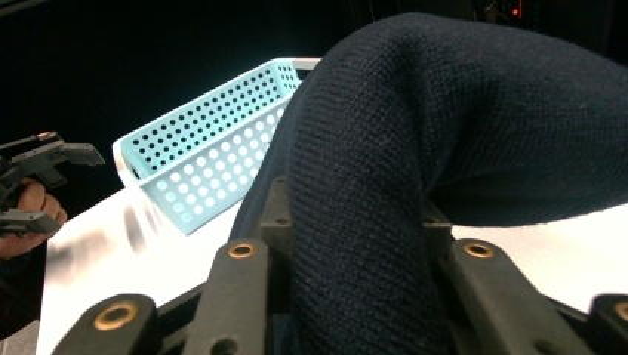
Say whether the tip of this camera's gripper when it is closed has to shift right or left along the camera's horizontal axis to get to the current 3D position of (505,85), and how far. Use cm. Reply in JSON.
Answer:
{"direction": "right", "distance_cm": 4.0}

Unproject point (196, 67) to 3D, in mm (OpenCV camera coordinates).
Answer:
(-410, -386, 1124)

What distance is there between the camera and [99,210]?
1.588 feet

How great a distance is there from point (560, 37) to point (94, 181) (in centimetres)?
197.3

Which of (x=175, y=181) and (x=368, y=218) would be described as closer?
(x=368, y=218)

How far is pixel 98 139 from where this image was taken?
1024mm

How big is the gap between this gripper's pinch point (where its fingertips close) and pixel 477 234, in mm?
170

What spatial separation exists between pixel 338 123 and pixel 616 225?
0.238 m

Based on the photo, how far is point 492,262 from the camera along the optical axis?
65 mm

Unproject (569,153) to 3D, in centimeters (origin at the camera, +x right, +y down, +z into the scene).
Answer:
(6.9, -0.6, 8.6)

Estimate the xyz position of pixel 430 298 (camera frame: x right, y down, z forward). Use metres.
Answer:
(0.023, 0.024, 0.062)

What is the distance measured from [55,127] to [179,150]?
0.719m

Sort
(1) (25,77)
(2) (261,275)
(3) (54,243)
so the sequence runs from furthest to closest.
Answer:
(1) (25,77)
(3) (54,243)
(2) (261,275)

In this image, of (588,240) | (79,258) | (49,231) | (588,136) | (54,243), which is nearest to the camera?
(588,136)

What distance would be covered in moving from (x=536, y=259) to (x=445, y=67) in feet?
0.624

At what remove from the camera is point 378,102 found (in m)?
0.074

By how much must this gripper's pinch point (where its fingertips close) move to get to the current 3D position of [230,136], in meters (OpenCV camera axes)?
(-0.098, -0.050, 0.234)

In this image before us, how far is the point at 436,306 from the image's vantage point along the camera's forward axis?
6.2cm

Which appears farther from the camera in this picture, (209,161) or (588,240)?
(209,161)

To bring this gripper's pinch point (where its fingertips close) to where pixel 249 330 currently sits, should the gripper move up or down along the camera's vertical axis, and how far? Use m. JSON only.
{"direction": "down", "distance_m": 0.018}

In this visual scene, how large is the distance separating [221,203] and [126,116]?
88.1 cm

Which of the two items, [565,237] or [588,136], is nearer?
[588,136]

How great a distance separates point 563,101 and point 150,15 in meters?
1.187

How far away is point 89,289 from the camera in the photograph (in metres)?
0.335

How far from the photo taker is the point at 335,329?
0.061 meters

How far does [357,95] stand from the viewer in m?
0.075

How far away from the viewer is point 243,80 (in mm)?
537
